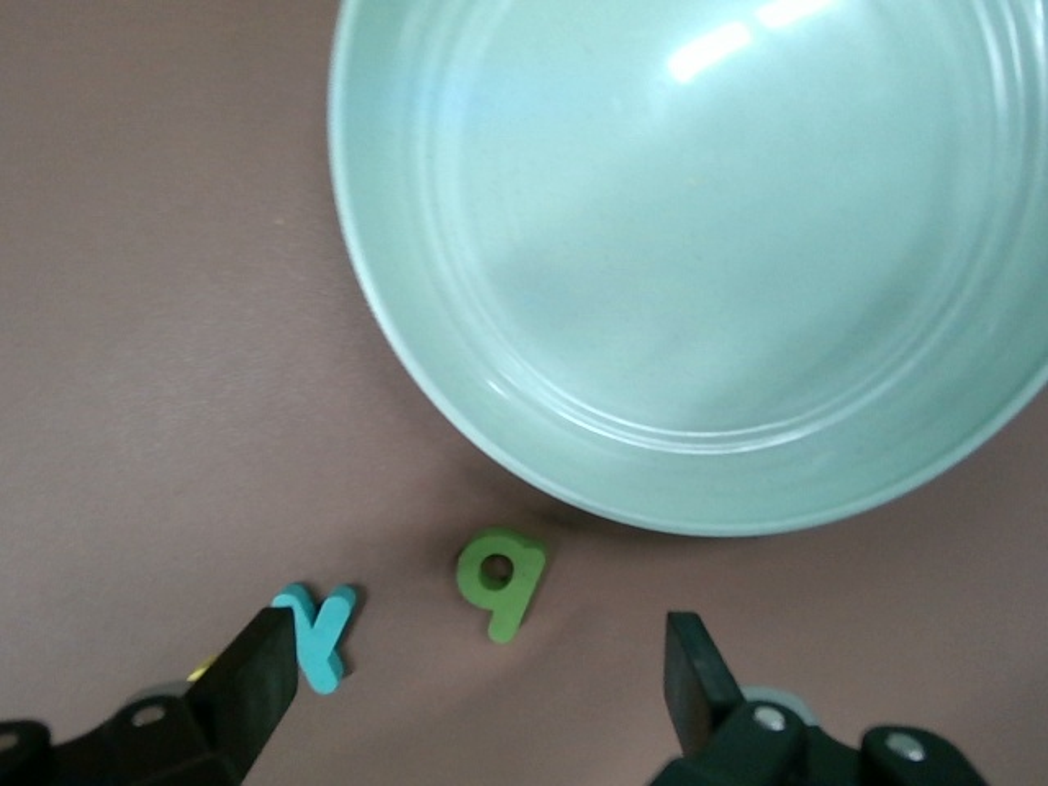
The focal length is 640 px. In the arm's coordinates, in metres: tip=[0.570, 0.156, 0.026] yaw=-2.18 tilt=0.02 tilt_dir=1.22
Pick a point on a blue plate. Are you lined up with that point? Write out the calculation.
Blue plate: pixel (704, 257)
Where the gripper would land: (493, 579)
Offset right in the image ~ 0.061 m
Offset up in the image ~ 0.096 m
Image right, in the arm's axes = (cos(yaw), sin(yaw)) = (cos(-2.18), sin(-2.18)) = (-0.572, -0.820)
Image up, in the arm's axes = (-sin(yaw), cos(yaw)) = (0.820, -0.572)
Move = offset right * image right + offset up * image up = 0.061 * (-0.572, -0.820) + 0.096 * (0.820, -0.572) = (0.044, -0.105) m
New position = tip + move = (0.570, 0.156) + (0.044, -0.105) = (0.614, 0.051) m
Length of the move = sqrt(0.044**2 + (-0.105)**2) = 0.114 m
Lined up (within 0.02 m)? 0.114 >= 0.02, so no
